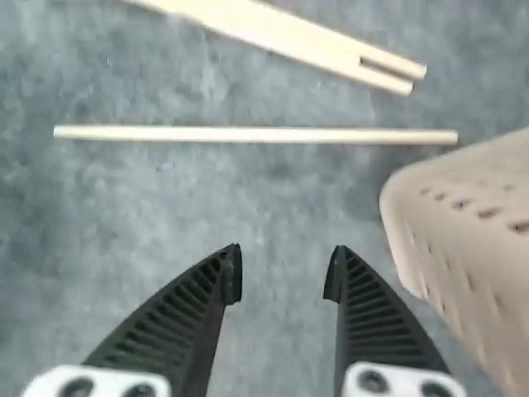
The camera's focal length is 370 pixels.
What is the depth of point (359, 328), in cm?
9.3
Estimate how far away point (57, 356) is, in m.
0.216
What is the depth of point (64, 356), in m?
0.216
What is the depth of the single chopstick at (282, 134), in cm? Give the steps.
Actual size ≈ 20.4 cm
Edges: (53, 132), (458, 137)
Size in pixels = √((458 - 53)² + (137 - 132)²) = 405 px
Distance from the camera = focal length × actual size / size in pixels = 370 × 20.4 / 405 = 18.6 cm
